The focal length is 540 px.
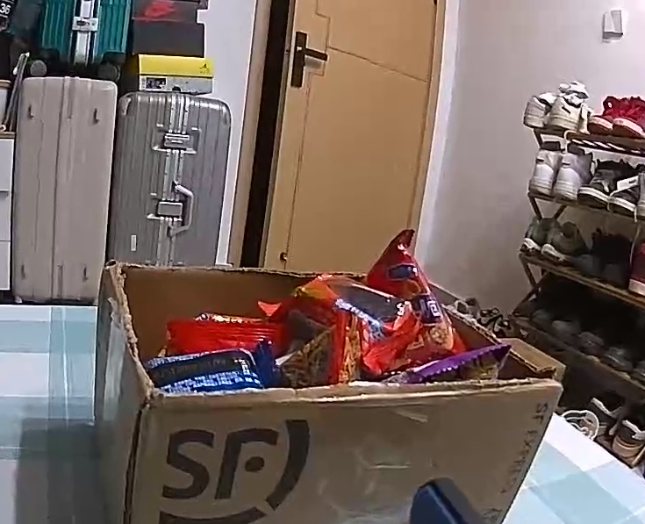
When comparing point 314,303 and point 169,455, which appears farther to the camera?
point 314,303

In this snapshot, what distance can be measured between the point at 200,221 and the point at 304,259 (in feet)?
2.670

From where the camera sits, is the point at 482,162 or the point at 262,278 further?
the point at 482,162

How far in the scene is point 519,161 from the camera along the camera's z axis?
2.565 meters

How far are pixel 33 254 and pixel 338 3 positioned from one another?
186.7cm

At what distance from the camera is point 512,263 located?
8.475 feet

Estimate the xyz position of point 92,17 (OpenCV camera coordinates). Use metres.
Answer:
(-0.787, -0.935, 1.728)

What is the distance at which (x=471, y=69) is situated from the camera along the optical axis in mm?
2855

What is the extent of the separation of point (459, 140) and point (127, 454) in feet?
9.784

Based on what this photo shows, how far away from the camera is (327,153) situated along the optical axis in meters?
2.675

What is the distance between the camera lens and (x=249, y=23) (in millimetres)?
2365

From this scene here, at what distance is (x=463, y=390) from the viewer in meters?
0.266

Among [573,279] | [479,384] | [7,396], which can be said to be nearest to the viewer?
[479,384]

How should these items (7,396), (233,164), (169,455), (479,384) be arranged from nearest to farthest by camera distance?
(169,455) → (479,384) → (7,396) → (233,164)

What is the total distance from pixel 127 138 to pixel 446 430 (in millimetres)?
1849

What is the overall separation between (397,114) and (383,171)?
1.054 ft

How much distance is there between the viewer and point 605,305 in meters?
1.979

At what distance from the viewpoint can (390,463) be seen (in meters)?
0.255

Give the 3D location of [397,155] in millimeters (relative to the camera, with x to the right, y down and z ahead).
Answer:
(425, -576, 2905)

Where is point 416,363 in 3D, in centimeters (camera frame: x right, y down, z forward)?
(5.9, 6.1, 32.7)

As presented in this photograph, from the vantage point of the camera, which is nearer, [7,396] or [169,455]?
[169,455]

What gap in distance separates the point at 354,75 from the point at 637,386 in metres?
1.909

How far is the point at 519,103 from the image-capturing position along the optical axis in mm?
2563
